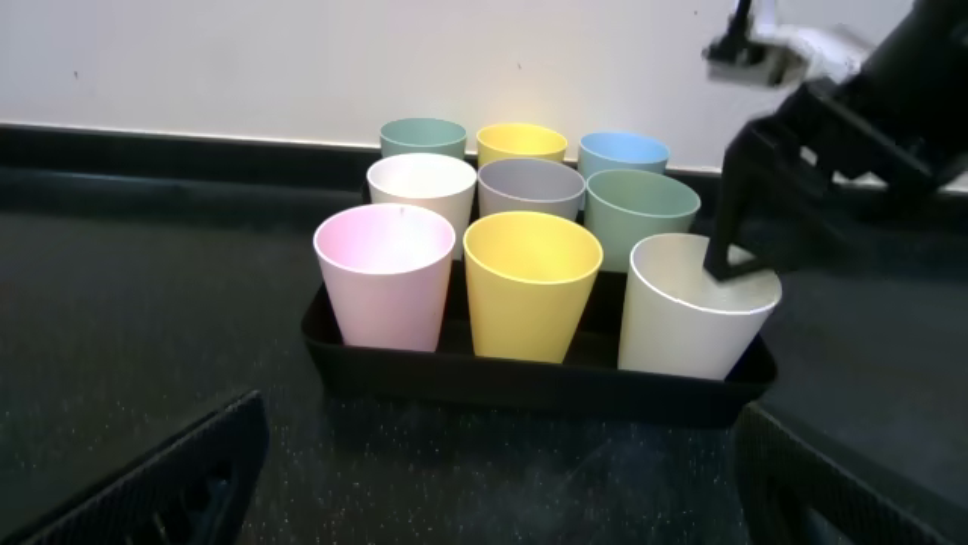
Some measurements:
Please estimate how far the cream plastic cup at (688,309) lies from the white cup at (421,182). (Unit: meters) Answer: About 0.210 meters, straight-line.
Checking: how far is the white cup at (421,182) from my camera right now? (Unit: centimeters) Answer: Maybe 36.4 centimeters.
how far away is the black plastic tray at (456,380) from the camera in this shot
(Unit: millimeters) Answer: That's 271 millimeters.
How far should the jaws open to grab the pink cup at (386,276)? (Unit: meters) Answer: Roughly 0.066 meters.
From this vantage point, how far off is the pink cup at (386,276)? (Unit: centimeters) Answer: Close to 24.0 centimeters.
